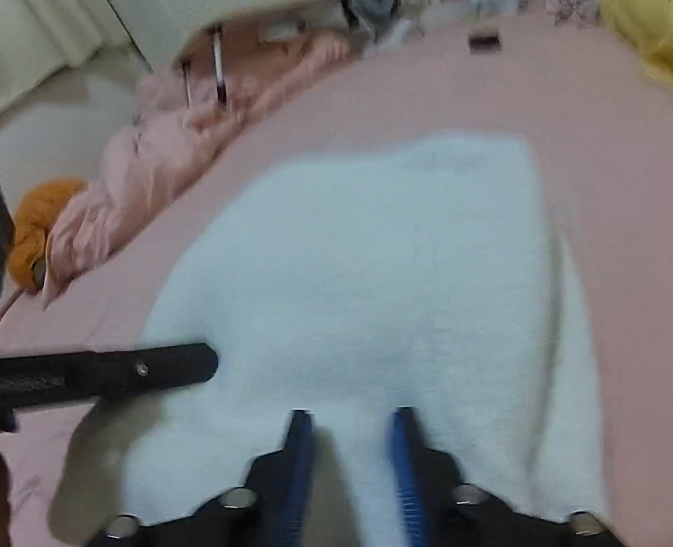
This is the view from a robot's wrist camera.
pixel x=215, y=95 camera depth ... 953 mm
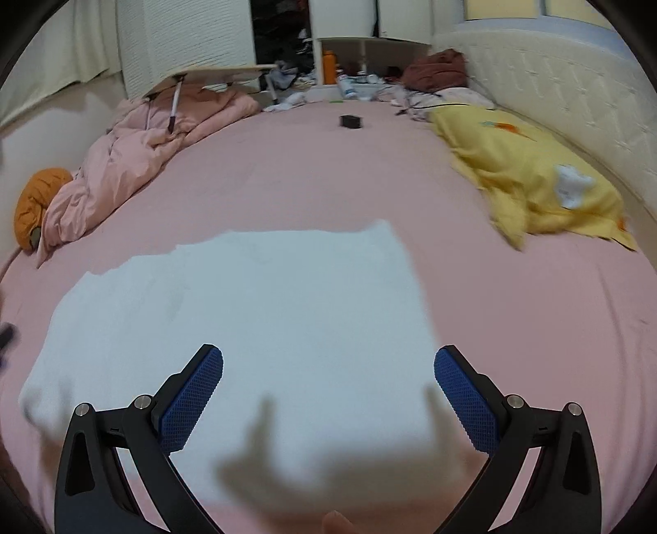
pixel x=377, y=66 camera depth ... 1162 mm
